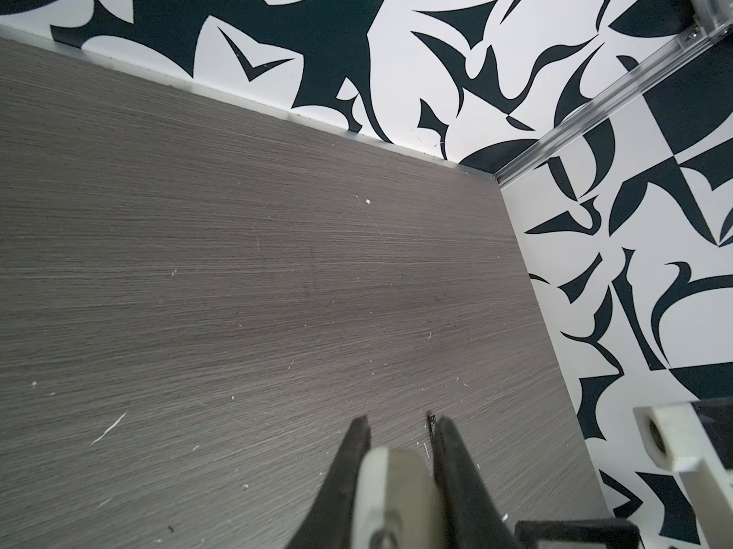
pixel x=352, y=145 camera distance - 49.5 centimetres
more distant: pixel x=243, y=152 or pixel x=385, y=512 - pixel x=243, y=152
camera depth of pixel x=540, y=248 - 68.3 centimetres
d(pixel x=119, y=227, pixel x=245, y=104) - 22.5 centimetres
lens-to-pixel x=119, y=227 distance - 30.7 centimetres
